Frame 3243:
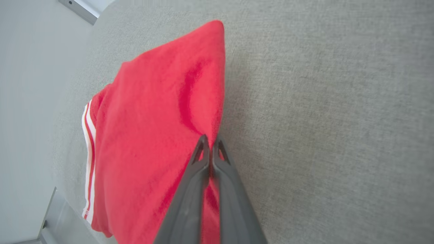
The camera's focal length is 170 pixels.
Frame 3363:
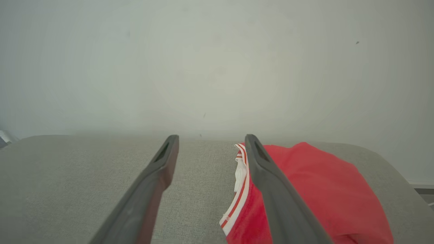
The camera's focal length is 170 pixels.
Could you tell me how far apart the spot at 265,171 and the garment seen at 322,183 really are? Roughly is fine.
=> 186 mm.
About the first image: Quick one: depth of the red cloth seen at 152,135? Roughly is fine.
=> 141 mm.
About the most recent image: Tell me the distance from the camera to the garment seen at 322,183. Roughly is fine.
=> 210 mm.
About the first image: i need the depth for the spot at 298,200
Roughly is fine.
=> 109 mm.
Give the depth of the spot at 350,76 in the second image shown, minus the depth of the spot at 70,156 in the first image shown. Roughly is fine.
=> 118 mm.
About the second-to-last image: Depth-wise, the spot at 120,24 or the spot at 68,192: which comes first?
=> The spot at 68,192.
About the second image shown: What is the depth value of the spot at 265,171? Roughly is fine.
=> 74 mm.
